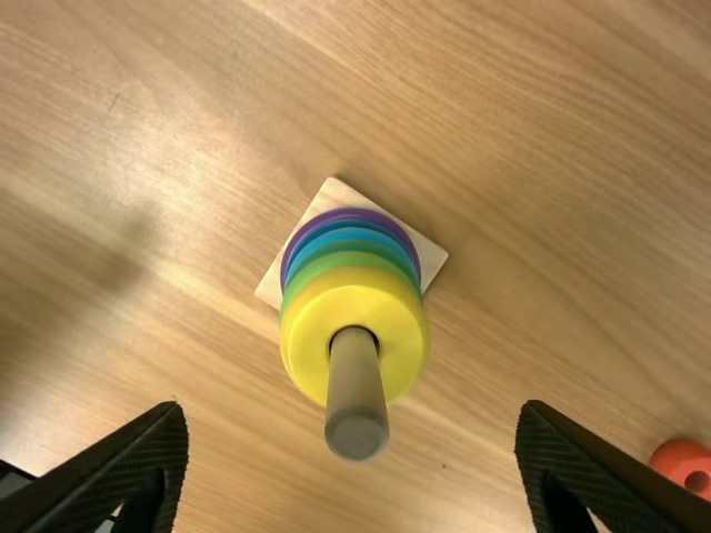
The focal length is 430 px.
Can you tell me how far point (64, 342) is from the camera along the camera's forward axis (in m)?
0.280

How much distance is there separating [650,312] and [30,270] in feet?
1.318

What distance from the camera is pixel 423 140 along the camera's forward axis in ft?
0.845

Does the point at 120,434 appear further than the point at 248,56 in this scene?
No

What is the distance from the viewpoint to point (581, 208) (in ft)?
0.876

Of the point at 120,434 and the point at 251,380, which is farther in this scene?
the point at 251,380

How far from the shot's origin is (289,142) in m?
0.257

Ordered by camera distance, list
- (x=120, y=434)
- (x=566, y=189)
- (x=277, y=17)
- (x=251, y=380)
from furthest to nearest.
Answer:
(x=251, y=380)
(x=566, y=189)
(x=277, y=17)
(x=120, y=434)

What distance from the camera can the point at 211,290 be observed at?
0.274m

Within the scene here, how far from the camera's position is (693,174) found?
0.866ft

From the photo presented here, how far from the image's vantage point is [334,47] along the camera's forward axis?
246mm

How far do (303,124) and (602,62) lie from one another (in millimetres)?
179

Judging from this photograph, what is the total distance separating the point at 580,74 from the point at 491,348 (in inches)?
6.91

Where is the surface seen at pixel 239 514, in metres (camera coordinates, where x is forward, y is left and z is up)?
(0.307, 0.078, -0.177)

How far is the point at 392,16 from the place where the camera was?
0.243 meters

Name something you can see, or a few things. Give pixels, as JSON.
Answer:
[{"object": "purple ring", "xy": [350, 212]}, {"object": "thick yellow ring", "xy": [306, 350]}]

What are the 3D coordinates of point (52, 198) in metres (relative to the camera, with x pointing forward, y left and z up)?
(0.261, 0.181, 0.043)

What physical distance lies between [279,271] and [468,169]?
0.129m
